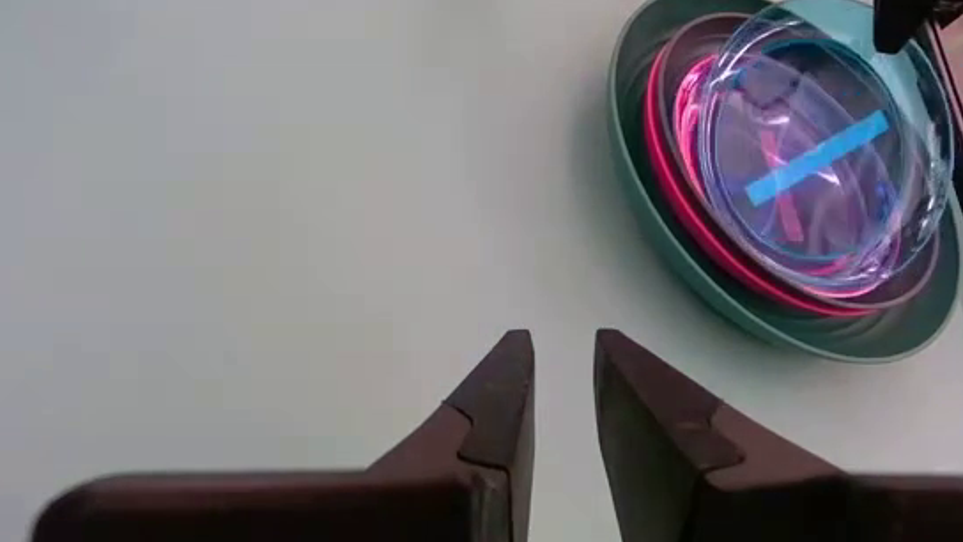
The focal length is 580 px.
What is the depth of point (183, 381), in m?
0.220
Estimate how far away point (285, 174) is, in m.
0.268
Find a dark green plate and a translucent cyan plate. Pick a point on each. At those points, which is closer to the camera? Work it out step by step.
Dark green plate: pixel (878, 337), depth: about 30.9 cm
Translucent cyan plate: pixel (827, 151), depth: about 34.7 cm
Depths: 30.9 < 34.7
Answer: dark green plate
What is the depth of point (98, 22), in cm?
26.6
